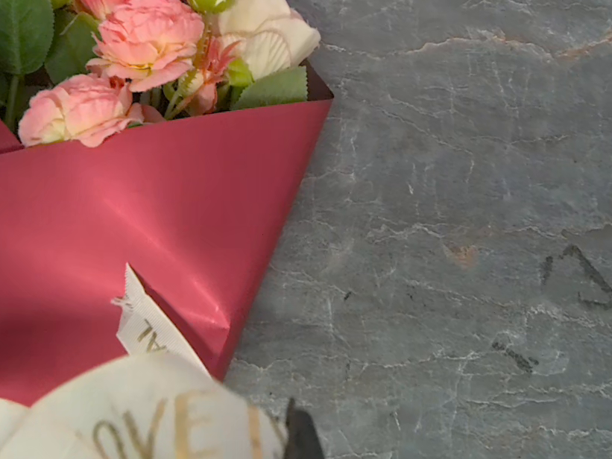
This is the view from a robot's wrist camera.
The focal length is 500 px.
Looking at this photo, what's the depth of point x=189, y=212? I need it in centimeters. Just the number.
24.6

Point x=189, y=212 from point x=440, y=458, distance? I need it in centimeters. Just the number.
18.7

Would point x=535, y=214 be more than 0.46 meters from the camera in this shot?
nope

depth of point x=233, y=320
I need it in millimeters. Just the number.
253

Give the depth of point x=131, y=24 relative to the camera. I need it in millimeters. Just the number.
241

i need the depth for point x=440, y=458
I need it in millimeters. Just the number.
300

